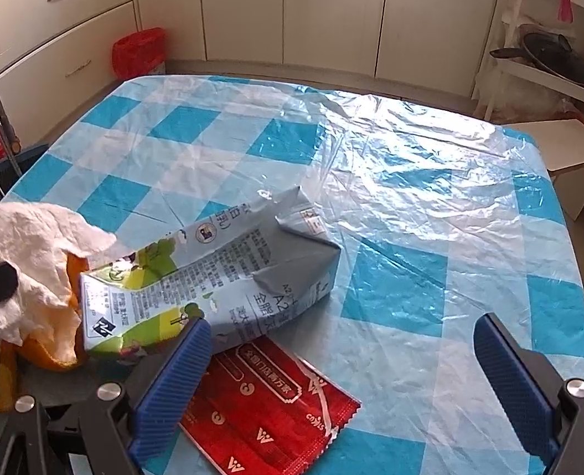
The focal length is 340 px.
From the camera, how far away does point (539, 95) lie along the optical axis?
74.3cm

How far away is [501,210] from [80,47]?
59.10 inches

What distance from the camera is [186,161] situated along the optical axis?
0.270 meters

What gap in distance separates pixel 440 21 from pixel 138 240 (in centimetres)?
114.3

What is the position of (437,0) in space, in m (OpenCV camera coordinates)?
(0.442, -0.777, 0.837)

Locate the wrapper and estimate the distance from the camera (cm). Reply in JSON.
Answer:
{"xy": [272, 416], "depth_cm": 14.0}

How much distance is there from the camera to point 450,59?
3.197ft

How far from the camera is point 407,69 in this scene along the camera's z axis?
107.7 cm

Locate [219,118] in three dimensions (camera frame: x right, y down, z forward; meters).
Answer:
(-0.072, -0.112, 0.309)

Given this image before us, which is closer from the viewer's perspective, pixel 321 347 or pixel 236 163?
pixel 321 347

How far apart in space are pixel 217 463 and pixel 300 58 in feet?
4.395

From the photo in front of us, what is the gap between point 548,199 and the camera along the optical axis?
221mm

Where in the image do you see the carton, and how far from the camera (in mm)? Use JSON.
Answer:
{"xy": [211, 277], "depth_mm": 156}

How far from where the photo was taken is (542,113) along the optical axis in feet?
2.550

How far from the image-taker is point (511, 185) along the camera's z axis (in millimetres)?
234

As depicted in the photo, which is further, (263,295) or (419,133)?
(419,133)

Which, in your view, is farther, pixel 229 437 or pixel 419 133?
pixel 419 133

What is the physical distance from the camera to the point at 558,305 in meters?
0.162

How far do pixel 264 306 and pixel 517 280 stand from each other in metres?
0.155
